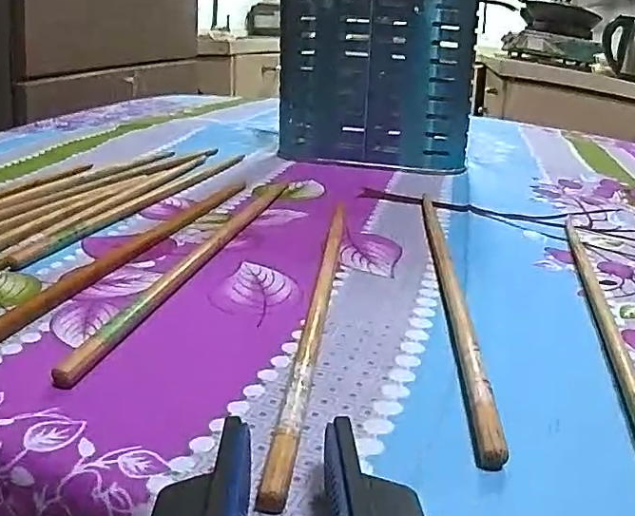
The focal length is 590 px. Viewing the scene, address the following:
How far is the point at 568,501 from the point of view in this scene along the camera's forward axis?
119mm

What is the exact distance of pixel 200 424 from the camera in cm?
14.2

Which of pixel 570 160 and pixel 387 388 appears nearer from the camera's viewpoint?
pixel 387 388

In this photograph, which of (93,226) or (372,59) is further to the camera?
(372,59)

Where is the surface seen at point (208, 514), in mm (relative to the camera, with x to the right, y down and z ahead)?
(-17, 41, 86)

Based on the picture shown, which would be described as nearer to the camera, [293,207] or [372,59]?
[293,207]

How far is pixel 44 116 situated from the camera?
0.889 m

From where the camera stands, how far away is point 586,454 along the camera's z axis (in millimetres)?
134

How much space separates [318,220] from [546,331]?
14.1 cm

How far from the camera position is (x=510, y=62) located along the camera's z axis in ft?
4.975

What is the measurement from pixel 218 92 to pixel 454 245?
161.5cm

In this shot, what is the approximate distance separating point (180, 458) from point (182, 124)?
19.04 inches

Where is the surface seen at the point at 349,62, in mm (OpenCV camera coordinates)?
(24, -142, 409)

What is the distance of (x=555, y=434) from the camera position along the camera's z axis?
142 mm

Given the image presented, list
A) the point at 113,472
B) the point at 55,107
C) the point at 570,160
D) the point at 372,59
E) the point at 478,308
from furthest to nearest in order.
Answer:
the point at 55,107 > the point at 570,160 > the point at 372,59 > the point at 478,308 > the point at 113,472

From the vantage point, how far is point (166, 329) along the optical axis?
188mm

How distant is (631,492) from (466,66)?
352 mm

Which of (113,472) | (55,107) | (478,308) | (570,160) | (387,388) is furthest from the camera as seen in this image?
(55,107)

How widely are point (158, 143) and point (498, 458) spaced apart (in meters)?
0.426

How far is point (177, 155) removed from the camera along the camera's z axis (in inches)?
17.19

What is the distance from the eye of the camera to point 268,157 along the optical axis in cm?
45.5

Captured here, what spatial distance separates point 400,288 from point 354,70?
23.5 cm

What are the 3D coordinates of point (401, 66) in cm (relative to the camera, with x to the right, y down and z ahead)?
(6.1, -13.7, 40.3)
